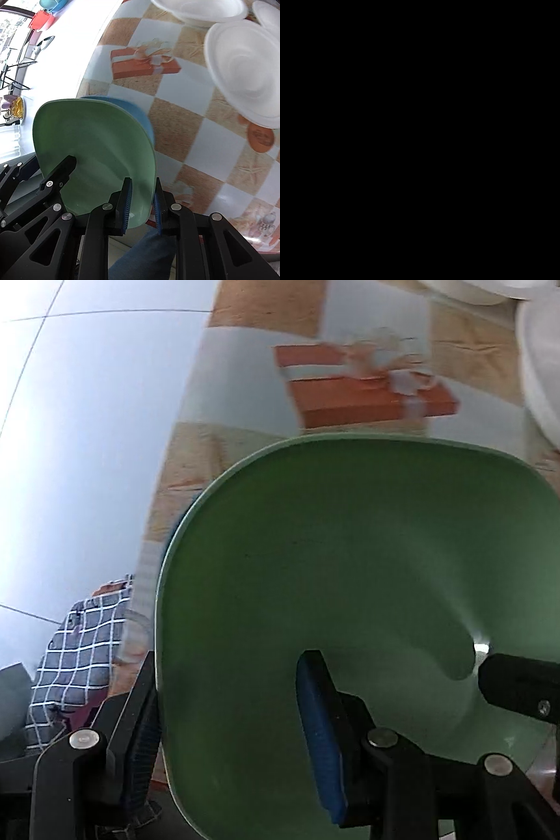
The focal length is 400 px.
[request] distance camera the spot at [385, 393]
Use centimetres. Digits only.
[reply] 22.0
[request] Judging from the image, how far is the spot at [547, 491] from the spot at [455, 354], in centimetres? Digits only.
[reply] 15.6
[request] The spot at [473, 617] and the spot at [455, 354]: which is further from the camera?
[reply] spot at [455, 354]
